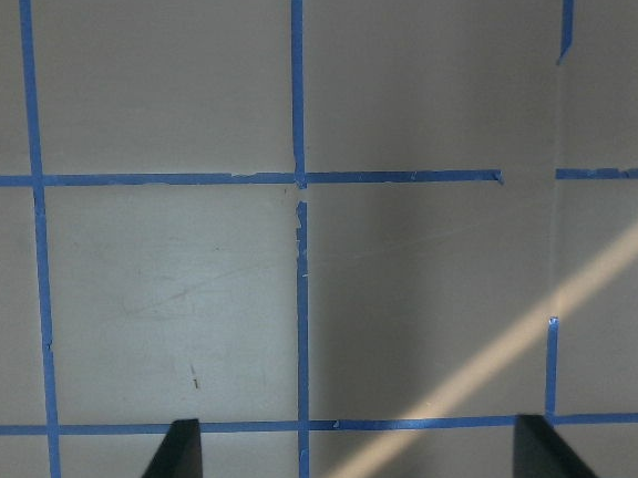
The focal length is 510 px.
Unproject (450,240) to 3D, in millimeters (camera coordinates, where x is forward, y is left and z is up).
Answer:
(482, -123, -2)

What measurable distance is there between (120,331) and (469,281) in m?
0.333

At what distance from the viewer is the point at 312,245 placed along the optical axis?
479mm

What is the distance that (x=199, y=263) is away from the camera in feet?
1.569

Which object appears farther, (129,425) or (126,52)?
(129,425)

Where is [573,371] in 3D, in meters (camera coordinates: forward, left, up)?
(0.498, -0.246, -0.128)

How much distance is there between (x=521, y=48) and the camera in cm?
46.7

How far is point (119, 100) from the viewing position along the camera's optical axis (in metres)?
0.461

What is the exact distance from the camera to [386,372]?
0.493m

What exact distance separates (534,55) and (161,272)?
1.297ft

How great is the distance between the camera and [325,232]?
0.479m

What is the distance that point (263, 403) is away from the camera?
19.41 inches

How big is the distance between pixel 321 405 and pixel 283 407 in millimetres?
37

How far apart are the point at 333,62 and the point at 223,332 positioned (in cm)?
27.0

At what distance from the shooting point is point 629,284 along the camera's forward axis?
491 mm

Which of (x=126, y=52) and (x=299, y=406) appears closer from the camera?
(x=126, y=52)

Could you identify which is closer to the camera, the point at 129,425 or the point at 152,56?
the point at 152,56

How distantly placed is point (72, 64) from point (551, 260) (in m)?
0.473

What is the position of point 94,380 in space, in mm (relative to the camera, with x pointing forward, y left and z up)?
(486, 214, -135)

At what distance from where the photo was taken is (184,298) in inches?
18.93

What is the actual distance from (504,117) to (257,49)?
23.2cm
